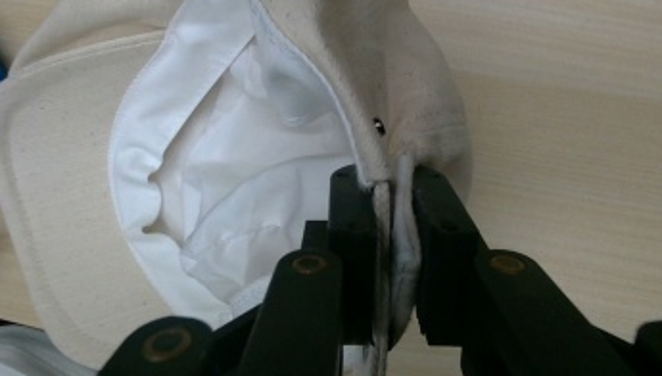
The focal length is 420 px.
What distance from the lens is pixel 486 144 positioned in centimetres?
20.4

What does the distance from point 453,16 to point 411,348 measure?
0.565 feet

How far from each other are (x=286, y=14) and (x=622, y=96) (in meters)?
0.175

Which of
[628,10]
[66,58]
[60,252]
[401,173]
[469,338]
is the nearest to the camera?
[469,338]

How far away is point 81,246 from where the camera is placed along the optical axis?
247mm

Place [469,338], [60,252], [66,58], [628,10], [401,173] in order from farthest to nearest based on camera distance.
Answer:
[60,252]
[66,58]
[628,10]
[401,173]
[469,338]

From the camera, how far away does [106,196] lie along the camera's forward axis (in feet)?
0.793

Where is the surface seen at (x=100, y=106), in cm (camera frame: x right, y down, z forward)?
(-12.6, -4.5, 23.2)

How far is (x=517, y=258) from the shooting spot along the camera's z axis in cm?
7.3

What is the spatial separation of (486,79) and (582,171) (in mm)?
64

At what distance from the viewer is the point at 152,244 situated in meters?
0.225

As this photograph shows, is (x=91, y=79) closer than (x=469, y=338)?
No

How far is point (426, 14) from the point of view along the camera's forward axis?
0.660ft

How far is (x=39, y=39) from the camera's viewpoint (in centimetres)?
22.4

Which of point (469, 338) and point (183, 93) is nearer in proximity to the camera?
point (469, 338)

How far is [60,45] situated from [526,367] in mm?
262

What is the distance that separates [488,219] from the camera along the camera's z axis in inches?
8.22

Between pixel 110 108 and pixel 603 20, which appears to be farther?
pixel 110 108

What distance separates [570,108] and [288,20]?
16.0 cm

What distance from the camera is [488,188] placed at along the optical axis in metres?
0.207

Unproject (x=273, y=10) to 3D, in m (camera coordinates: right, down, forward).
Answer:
(-0.013, -0.041, 0.096)

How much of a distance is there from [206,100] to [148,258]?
92mm

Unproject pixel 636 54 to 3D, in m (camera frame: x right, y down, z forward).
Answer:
(0.142, -0.062, 0.184)
